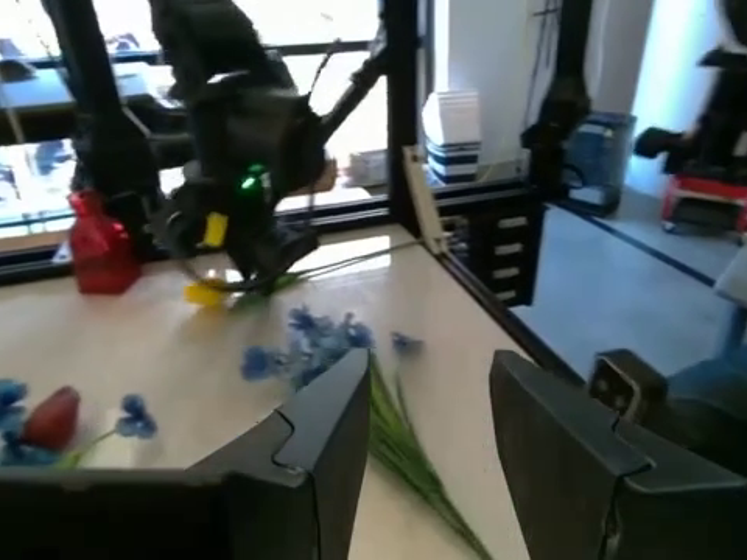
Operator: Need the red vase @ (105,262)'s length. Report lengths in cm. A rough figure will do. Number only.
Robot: 11
